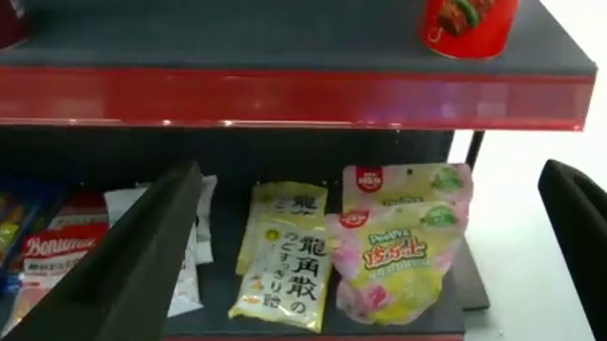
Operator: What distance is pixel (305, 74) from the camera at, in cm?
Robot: 30.9
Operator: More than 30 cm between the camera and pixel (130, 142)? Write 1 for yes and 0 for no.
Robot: 1
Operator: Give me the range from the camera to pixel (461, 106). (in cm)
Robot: 31.5
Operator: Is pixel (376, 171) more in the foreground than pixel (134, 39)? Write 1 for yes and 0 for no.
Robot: 0
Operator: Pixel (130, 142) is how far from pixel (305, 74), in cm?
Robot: 56.7
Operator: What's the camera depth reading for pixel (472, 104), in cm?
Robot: 31.4
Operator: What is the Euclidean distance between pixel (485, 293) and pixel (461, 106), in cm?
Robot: 100.8
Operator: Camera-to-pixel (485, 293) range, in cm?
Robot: 116.5
